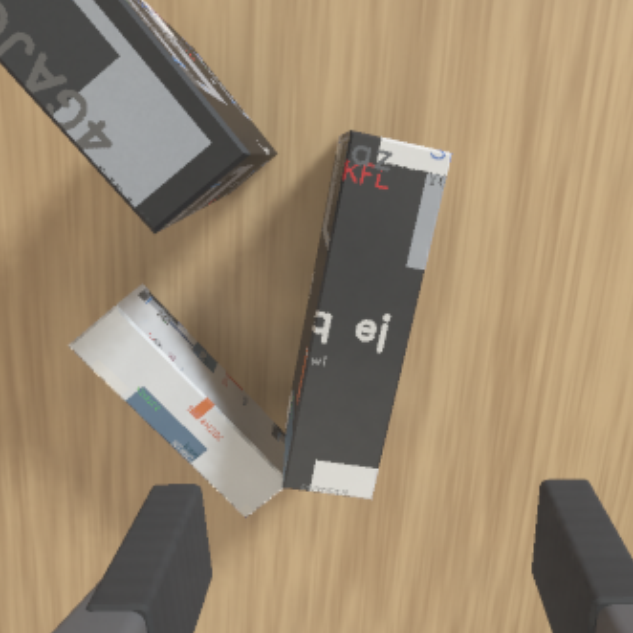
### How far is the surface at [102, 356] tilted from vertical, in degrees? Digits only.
90

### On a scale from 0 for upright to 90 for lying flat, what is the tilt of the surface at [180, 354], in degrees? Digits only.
1

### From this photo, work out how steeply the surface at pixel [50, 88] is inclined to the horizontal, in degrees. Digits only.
0

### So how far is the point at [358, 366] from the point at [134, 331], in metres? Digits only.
0.07

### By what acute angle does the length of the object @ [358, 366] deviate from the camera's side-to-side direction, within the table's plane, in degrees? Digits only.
79

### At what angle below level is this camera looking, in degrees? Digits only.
76

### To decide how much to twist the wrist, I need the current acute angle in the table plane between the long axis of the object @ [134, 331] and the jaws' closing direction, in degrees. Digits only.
52

